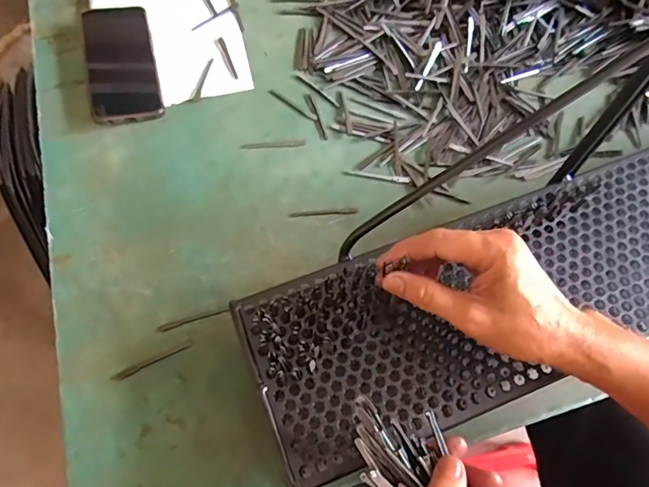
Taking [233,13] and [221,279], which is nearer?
[221,279]

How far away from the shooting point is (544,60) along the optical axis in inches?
21.66

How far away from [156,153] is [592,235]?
0.429 meters

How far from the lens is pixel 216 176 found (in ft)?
1.629

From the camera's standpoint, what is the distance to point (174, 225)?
47.3 cm

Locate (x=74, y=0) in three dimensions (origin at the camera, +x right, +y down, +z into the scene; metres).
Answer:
(-0.323, -0.314, 0.611)

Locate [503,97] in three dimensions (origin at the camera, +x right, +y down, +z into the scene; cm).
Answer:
(20.1, -16.4, 52.9)

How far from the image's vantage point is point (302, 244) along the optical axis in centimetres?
46.1

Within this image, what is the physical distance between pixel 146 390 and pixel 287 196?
223 mm

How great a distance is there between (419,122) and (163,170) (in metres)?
0.282

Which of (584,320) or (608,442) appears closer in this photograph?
(584,320)

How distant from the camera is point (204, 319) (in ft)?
1.416

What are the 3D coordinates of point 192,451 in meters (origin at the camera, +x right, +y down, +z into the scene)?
(-0.107, 0.169, 0.384)

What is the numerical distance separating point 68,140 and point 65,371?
25.4 centimetres

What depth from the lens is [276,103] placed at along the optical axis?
0.539 metres

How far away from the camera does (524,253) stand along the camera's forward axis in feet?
0.928

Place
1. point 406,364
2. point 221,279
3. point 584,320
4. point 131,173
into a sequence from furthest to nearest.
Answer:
point 131,173, point 221,279, point 406,364, point 584,320

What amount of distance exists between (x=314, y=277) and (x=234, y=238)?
0.121 metres

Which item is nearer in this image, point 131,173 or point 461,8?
point 131,173

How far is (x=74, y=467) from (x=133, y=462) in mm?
46

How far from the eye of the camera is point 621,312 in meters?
0.364

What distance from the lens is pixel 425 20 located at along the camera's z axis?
1.884 ft

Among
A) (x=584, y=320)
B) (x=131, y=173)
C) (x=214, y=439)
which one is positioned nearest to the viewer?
(x=584, y=320)
